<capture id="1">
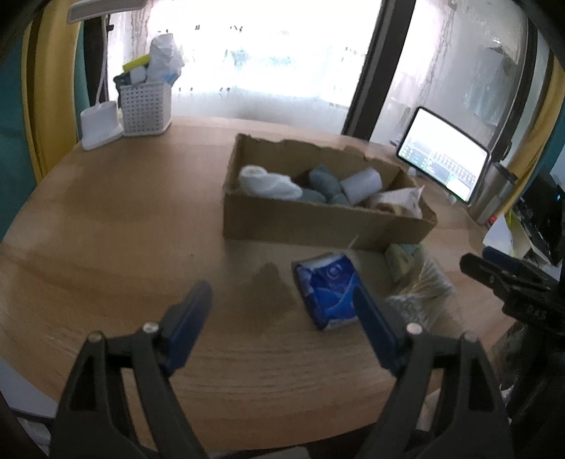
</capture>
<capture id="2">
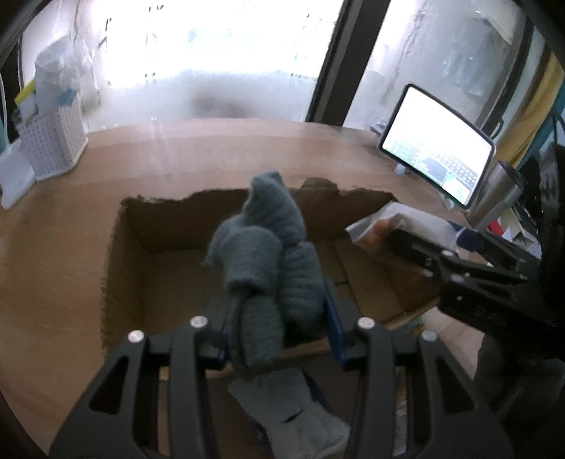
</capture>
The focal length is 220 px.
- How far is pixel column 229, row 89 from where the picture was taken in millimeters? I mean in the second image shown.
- 375mm
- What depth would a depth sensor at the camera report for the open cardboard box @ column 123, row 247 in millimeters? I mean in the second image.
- 127mm
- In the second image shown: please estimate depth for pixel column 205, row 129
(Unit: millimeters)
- 328mm
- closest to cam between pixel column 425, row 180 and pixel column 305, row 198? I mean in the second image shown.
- pixel column 305, row 198
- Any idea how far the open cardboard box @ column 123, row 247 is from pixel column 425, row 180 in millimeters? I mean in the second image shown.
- 484mm
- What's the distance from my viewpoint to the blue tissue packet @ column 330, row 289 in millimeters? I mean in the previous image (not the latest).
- 193mm
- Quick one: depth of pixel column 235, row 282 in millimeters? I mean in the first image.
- 197mm
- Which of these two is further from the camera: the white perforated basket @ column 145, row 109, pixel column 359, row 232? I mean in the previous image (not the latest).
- the white perforated basket @ column 145, row 109
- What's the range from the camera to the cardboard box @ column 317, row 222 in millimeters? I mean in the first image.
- 210mm
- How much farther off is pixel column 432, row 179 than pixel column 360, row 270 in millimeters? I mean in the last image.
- 133mm
